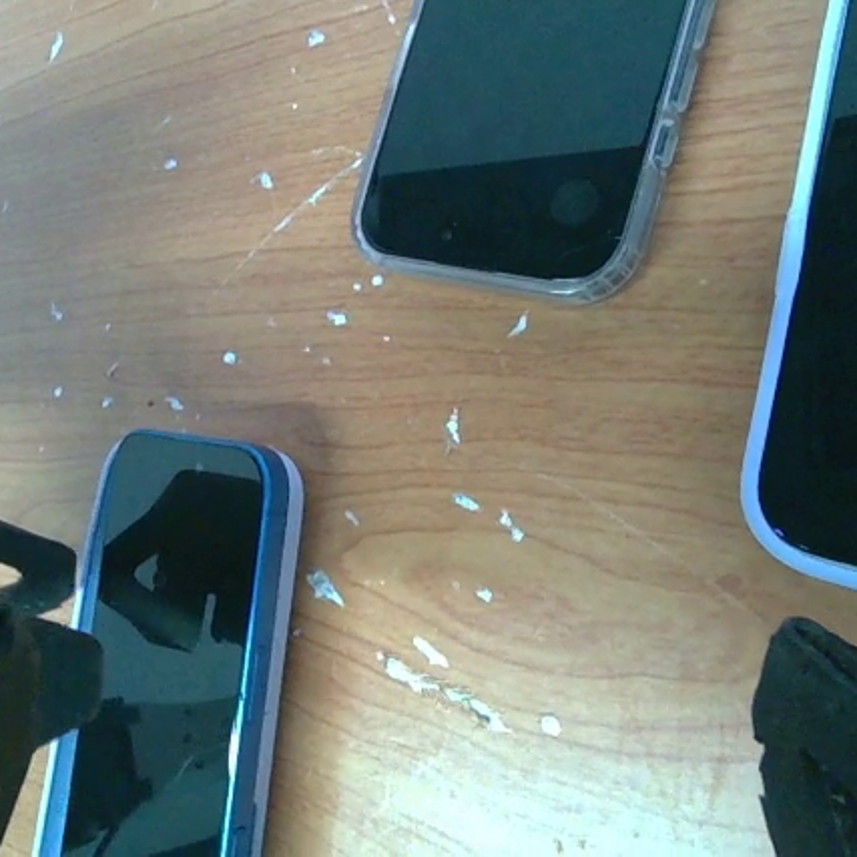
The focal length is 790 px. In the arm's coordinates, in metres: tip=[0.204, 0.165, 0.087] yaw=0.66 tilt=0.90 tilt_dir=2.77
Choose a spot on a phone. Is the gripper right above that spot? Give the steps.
Phone: at (538, 95)
Going straight down, the gripper lands at: (618, 611)
Error right in the picture ≈ -0.005 m
Error up in the picture ≈ 0.114 m
Picture right, in the arm's axes = (cos(yaw), sin(yaw)) = (cos(0.66), sin(0.66)) = (0.790, 0.613)
Picture up, in the arm's axes = (-sin(yaw), cos(yaw)) = (-0.613, 0.790)
Move = error right × picture right + error up × picture up = -0.005 × (0.790, 0.613) + 0.114 × (-0.613, 0.790) = (-0.074, 0.087) m
Target = tip + move = (0.204, 0.165) + (-0.074, 0.087) = (0.130, 0.252) m
Distance to move = √((-0.074)² + 0.087²) = 0.114 m
Lined up (within 0.02 m)? 0.114 ≥ 0.02, so no
